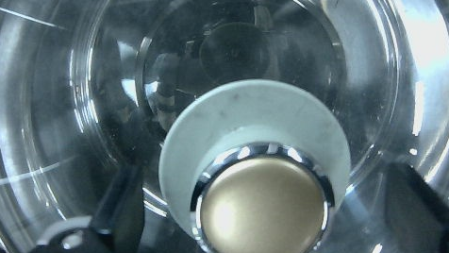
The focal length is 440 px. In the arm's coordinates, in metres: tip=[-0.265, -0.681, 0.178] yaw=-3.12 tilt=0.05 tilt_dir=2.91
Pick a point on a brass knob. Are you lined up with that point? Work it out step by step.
Brass knob: at (268, 211)
Spot straight below the gripper: (264, 181)
Error right in the image ≈ 0.000 m
Error up in the image ≈ 0.001 m
Image right, in the arm's axes = (cos(yaw), sin(yaw)) = (cos(-3.12), sin(-3.12)) = (-1.000, -0.022)
Image up, in the arm's axes = (-sin(yaw), cos(yaw)) = (0.022, -1.000)
Move = error right * image right + error up * image up = 0.000 * (-1.000, -0.022) + 0.001 * (0.022, -1.000) = (0.000, -0.001) m
Goal = tip + move = (-0.265, -0.681) + (0.000, -0.001) = (-0.265, -0.682) m
Distance to move = sqrt(0.000^2 + (-0.001)^2) = 0.001 m
Lined up (within 0.02 m)? 0.001 < 0.02, so yes
